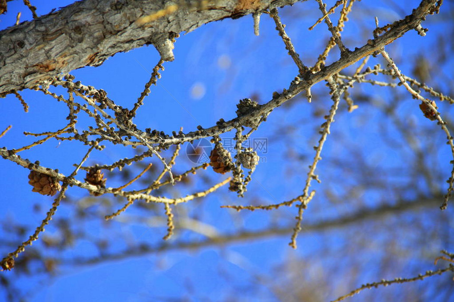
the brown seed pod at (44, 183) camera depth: 14.0 inches
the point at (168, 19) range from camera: 12.7 inches
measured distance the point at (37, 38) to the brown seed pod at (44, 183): 4.0 inches
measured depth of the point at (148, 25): 12.7 inches
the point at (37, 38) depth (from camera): 12.5 inches
